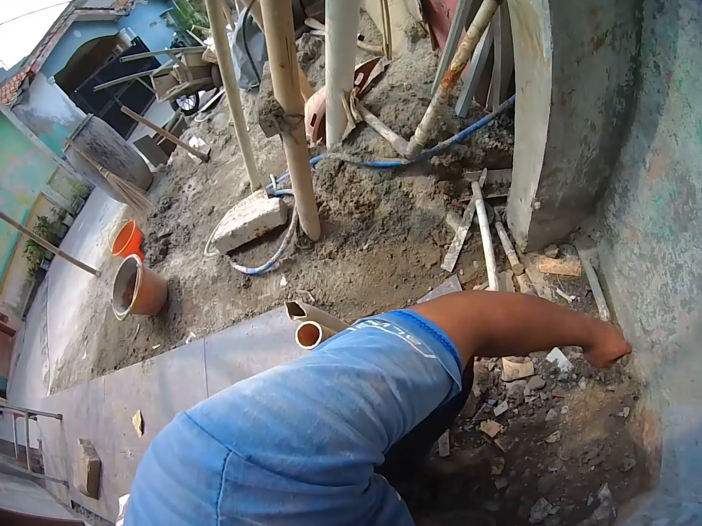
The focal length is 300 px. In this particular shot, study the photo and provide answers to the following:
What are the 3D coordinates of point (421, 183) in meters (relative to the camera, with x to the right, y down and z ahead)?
(0.216, -0.243, 0.865)

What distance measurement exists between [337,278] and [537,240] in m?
0.606

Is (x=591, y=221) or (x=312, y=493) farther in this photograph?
(x=591, y=221)

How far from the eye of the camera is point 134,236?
148.0cm

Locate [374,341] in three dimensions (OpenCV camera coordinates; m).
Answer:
(0.017, 0.055, 0.201)

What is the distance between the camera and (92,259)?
87.54 inches

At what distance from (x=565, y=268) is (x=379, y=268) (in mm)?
564

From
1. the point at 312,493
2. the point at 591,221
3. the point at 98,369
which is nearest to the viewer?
the point at 312,493

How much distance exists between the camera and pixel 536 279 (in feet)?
2.302

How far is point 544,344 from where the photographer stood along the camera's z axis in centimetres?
27.9

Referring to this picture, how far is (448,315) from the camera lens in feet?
0.812

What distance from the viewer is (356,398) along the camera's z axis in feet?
0.502

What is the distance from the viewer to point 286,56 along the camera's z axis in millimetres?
468

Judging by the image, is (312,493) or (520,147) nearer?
(312,493)

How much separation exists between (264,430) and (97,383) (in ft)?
5.659

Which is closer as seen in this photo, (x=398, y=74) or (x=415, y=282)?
(x=415, y=282)

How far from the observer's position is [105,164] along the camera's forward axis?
177.6 centimetres

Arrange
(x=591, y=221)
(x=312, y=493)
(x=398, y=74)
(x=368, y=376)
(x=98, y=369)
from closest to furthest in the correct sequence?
1. (x=312, y=493)
2. (x=368, y=376)
3. (x=591, y=221)
4. (x=398, y=74)
5. (x=98, y=369)

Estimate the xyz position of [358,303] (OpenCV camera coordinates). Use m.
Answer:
(0.024, 0.122, 0.877)

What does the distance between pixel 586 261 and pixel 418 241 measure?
506 mm

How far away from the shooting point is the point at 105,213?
301.2 cm

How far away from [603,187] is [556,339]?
0.485 m

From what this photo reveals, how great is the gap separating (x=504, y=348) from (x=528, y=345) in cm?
3.9
